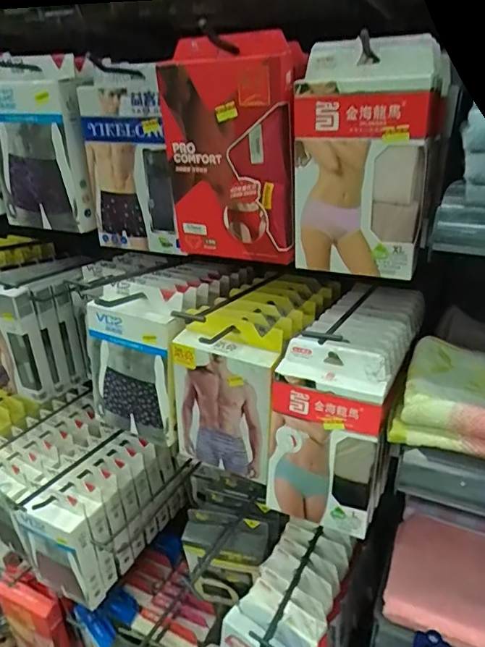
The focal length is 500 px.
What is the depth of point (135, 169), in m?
0.586
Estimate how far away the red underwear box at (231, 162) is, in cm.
49.5
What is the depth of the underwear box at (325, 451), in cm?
52.9
